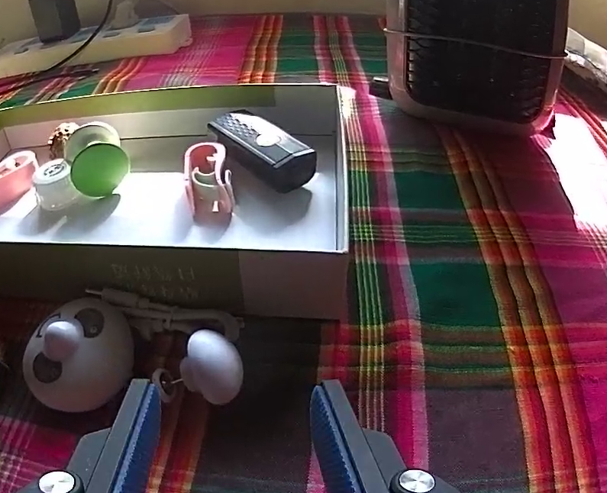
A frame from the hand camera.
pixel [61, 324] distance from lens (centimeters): 14.7
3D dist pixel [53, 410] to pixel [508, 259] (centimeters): 20.7
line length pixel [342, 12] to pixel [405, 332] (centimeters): 48.6
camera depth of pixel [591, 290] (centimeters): 19.5
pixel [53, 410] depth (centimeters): 14.9
